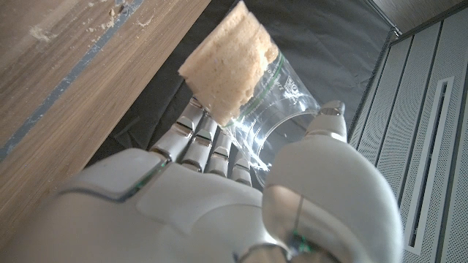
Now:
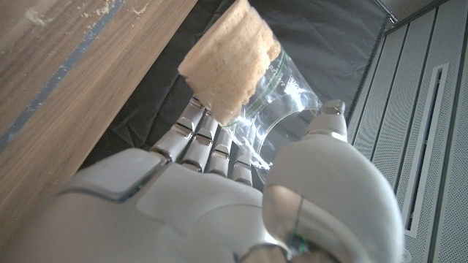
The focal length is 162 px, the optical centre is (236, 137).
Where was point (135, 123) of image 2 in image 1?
[137, 130]
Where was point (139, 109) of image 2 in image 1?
[141, 117]
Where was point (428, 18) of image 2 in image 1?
[433, 30]
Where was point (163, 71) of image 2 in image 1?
[166, 80]
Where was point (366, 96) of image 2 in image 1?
[370, 106]
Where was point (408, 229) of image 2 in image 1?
[412, 245]
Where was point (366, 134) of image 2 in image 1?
[369, 145]
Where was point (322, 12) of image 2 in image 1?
[326, 24]
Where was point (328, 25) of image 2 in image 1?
[332, 37]
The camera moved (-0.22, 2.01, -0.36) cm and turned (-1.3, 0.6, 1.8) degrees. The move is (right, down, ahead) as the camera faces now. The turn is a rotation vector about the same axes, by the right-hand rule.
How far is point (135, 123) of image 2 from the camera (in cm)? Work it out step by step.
Match in image 1: (137, 130)
Lens distortion: small
Corrected for the turn = (137, 130) rotated by (1.3, -0.6, -1.8) degrees = (134, 129)
Parallax in y = 129 − 123 = 6 px, too small to triangulate
Estimated depth ≈ 53.6 cm
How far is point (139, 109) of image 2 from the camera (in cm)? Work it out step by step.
Match in image 1: (141, 117)
Lens distortion: small
Corrected for the turn = (141, 117) rotated by (1.3, -0.6, -1.8) degrees = (138, 116)
Parallax in y = 116 − 109 = 7 px, too small to triangulate
Estimated depth ≈ 54.0 cm
